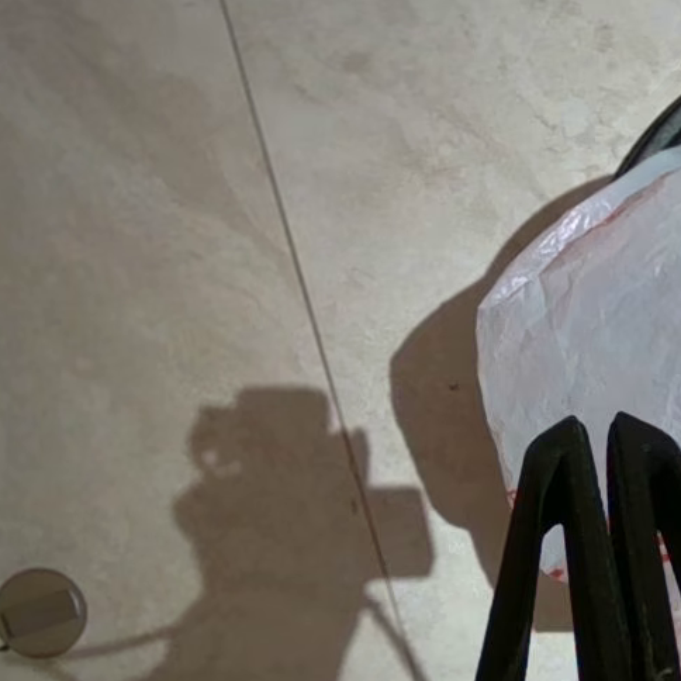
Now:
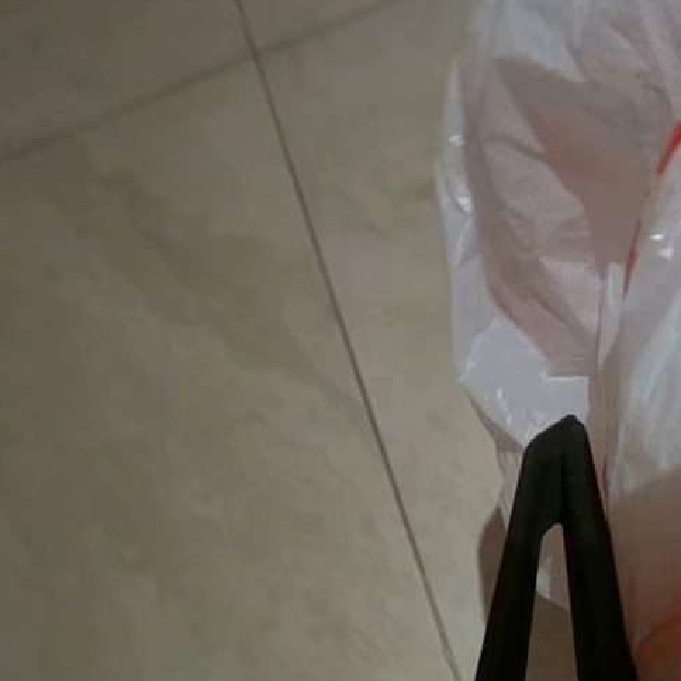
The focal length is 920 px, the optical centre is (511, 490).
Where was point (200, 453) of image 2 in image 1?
[144, 282]
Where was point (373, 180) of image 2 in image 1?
[304, 42]
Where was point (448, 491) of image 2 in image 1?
[360, 340]
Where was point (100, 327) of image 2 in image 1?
[40, 147]
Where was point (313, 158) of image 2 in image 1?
[246, 6]
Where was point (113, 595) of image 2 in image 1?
[69, 398]
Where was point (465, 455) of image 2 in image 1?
[376, 313]
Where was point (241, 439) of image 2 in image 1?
[181, 274]
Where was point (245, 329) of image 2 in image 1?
[183, 172]
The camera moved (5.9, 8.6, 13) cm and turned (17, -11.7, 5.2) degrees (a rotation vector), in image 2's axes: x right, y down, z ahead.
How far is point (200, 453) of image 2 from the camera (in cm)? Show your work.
In image 1: (144, 282)
Lens distortion: small
Without the rotation = (144, 282) rotated by (-17, 11.7, -5.2) degrees = (349, 586)
Shift in x = 349 − 200 = 149 px
Pixels from centre = 349 − 511 = -162 px
Depth = (focal length × move right − pixels from centre × move ahead) ÷ shift = (920 × 5.9 − (-162) × 13) ÷ 149 = (5428 − (-2106)) ÷ 149 = 7534 ÷ 149 = 50.6 cm
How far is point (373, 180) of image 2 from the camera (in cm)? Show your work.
In image 1: (304, 42)
Lens distortion: small
Without the rotation = (304, 42) rotated by (-17, 11.7, -5.2) degrees = (482, 362)
Shift in y = 362 − 180 = 182 px
Pixels from centre = 362 − 490 = -128 px
Depth = (focal length × move down − pixels from centre × move ahead) ÷ shift = (920 × 8.6 − (-128) × 13) ÷ 182 = (7912 − (-1664)) ÷ 182 = 9576 ÷ 182 = 52.6 cm
